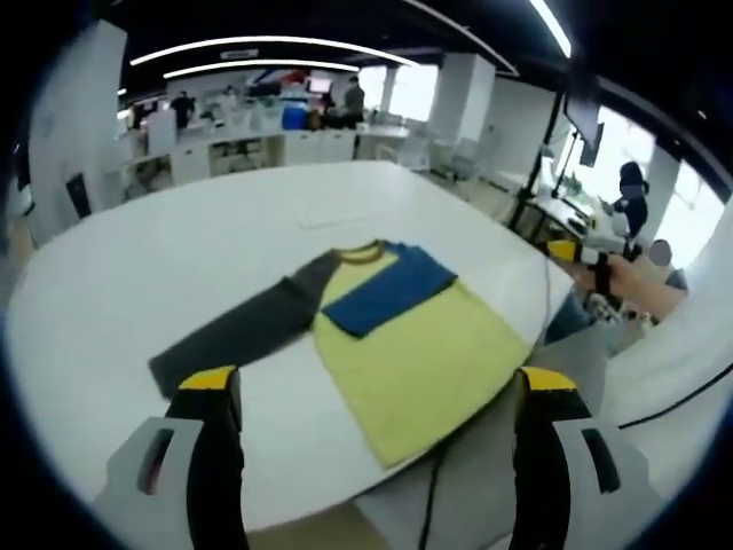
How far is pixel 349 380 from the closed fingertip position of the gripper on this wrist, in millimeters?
232

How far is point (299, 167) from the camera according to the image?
3.462ft

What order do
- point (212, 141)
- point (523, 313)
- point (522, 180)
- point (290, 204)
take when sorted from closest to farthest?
point (523, 313) → point (290, 204) → point (212, 141) → point (522, 180)

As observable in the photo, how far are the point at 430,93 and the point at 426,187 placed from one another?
605.0cm

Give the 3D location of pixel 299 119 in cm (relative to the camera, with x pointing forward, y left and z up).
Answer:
(210.0, 80.0, 154.5)

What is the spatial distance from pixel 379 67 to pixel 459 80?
4587 mm

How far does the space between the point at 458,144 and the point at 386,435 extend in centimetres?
404.8

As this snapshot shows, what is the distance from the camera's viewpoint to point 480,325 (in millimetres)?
447

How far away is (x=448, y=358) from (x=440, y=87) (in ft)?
16.19

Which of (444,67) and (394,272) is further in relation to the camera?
(444,67)

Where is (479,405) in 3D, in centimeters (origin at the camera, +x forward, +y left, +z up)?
(31.2, -16.0, -21.3)

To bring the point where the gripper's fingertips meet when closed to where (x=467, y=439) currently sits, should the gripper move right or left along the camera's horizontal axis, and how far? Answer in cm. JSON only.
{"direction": "right", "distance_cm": 13.5}

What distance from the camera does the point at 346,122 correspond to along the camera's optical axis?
97.39 inches

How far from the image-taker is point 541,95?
300.1 cm

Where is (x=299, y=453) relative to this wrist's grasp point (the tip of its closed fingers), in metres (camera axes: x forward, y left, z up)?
(0.101, 0.093, -0.178)

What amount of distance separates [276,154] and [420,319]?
268.8cm

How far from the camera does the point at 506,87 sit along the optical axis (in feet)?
11.44

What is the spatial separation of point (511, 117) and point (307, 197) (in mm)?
5094

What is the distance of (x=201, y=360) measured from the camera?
0.29m

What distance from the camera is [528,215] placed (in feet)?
5.52

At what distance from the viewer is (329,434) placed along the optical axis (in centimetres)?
25.5

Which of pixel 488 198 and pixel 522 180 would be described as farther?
pixel 488 198

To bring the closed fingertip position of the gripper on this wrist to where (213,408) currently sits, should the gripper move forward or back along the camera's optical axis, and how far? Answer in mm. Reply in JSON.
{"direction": "back", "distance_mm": 60}

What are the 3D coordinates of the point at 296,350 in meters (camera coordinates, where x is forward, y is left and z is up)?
(0.349, 0.125, -0.127)

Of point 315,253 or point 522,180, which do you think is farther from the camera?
point 522,180

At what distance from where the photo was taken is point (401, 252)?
60.1 cm

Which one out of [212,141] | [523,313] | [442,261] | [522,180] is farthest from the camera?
[522,180]
